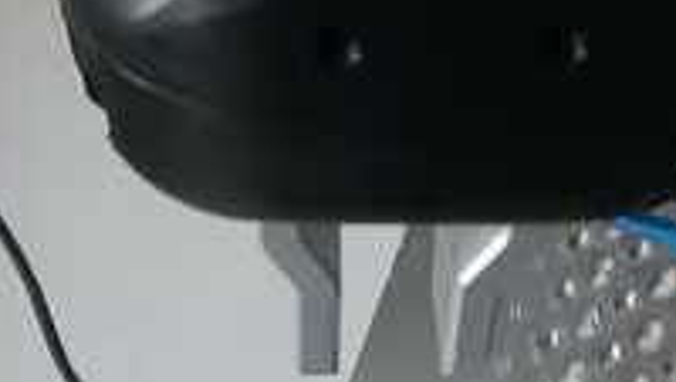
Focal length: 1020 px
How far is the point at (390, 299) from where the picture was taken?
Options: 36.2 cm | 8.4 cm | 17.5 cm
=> 36.2 cm
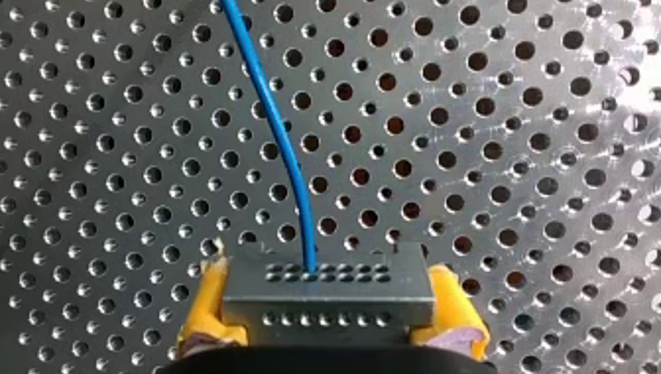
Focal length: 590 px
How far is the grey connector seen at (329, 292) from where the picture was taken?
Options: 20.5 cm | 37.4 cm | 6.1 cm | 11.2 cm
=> 11.2 cm
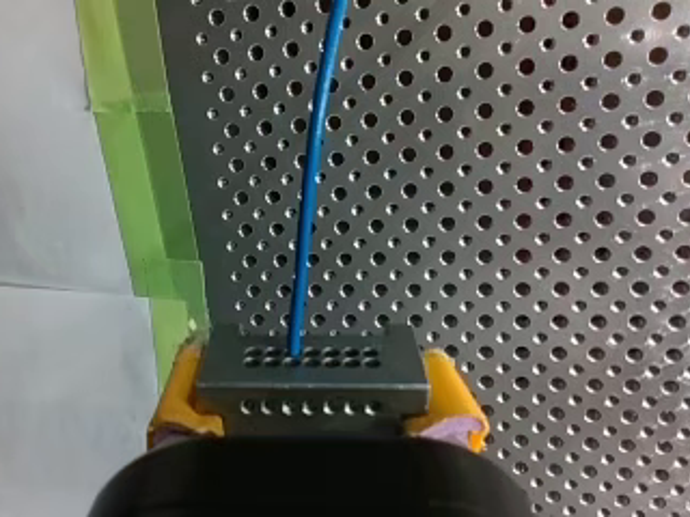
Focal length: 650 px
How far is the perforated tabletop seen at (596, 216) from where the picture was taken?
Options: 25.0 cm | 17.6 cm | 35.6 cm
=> 35.6 cm
